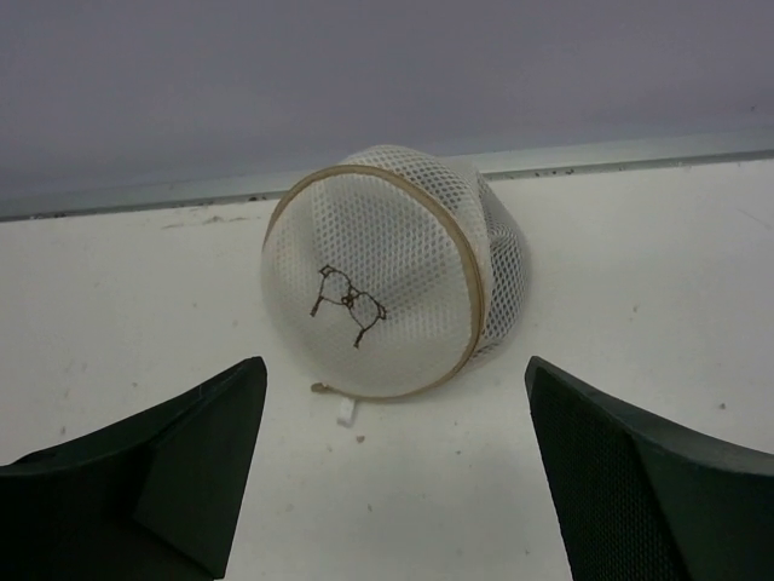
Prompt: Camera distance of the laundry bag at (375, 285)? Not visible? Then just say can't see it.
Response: 30.0 cm

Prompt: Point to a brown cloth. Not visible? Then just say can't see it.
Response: can't see it

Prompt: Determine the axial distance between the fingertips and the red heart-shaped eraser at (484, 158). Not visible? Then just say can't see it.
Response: can't see it

